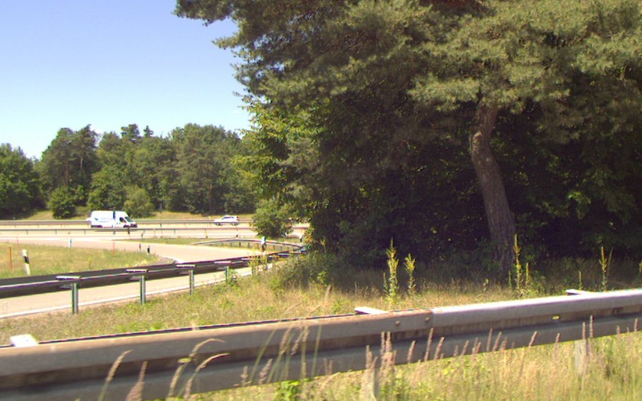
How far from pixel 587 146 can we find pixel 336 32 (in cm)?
578

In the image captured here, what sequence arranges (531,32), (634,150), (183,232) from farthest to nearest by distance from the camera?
(183,232) > (634,150) > (531,32)

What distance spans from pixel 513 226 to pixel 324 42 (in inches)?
195

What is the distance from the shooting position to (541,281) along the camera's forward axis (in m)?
10.8

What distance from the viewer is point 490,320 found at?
4.27 metres

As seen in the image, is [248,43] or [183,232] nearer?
[248,43]

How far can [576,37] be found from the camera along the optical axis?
9.31 m

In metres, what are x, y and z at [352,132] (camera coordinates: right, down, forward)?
(0.61, -1.29, 12.95)

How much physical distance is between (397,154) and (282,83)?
3068 mm

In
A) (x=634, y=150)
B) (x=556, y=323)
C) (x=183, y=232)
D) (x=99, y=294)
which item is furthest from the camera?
(x=183, y=232)

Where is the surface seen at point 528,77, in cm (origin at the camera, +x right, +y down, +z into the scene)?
(288, -165, 921)

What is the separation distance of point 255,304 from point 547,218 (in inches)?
343

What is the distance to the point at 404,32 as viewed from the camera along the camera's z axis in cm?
1054

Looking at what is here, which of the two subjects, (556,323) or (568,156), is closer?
(556,323)

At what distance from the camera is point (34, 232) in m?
77.7

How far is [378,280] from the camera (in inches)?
458

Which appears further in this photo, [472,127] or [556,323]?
[472,127]

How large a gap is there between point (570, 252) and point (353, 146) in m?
5.17

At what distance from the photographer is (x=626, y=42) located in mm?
8225

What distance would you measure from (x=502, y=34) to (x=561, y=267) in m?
4.66

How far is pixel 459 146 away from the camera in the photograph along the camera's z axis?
13082mm

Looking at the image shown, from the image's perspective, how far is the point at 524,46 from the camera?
9.52 meters

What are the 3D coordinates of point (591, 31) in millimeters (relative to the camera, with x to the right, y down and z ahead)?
(3640, -2189, 8918)
